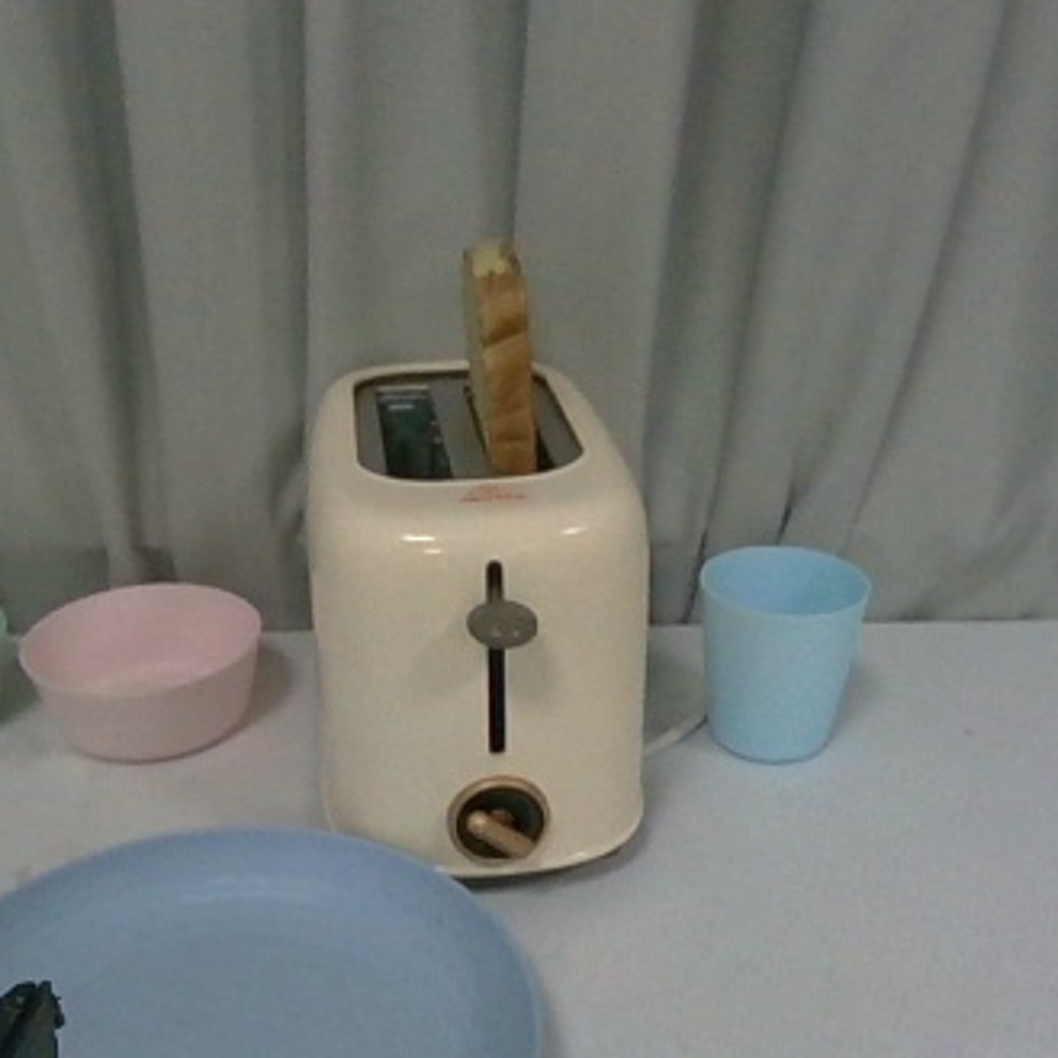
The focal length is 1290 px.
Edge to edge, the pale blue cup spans 6.5 centimeters.
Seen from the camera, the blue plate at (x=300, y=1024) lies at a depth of 45.7 centimeters.
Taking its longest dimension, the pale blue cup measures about 10.2 centimeters.
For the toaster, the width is 12.5 centimeters.
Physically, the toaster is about 18.8 centimeters in length.
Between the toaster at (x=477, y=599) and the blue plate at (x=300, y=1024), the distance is 16.4 centimeters.
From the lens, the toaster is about 45.4 centimeters away.
